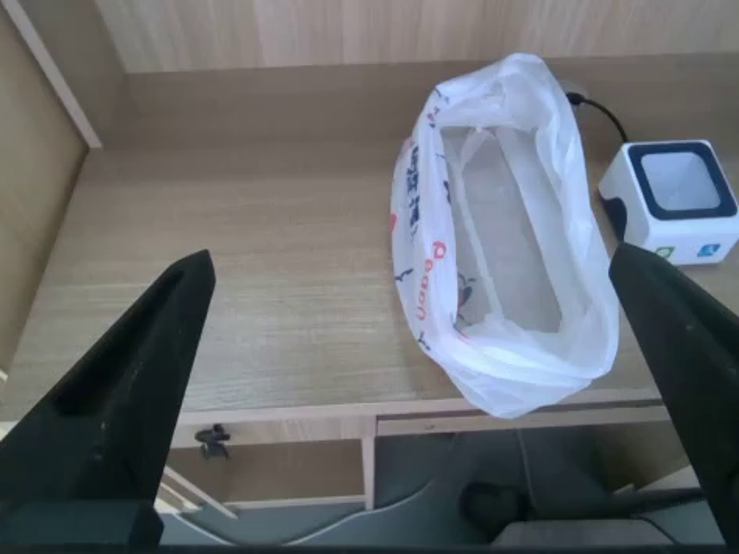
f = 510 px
closer one? the spot at (610, 38) / the spot at (570, 447)
the spot at (610, 38)
Check: the spot at (711, 464) nearer than 20 cm to camera?
yes
Which is farther away in this picture, the spot at (25, 234) or the spot at (276, 61)?
the spot at (276, 61)
How far away does the spot at (381, 512) sit from the point where this was shot? Roughly is fine.
about 104 cm
What's the distance from my viewpoint to the spot at (529, 206)? Roughly is fine.
about 54 cm
How far would I have to move to get from the spot at (25, 234) to the spot at (276, 61) in a straight line? Roughly is fine.
about 37 cm
Between the spot at (381, 512) and the spot at (610, 38), how far is it? Roughly is fine.
about 92 cm
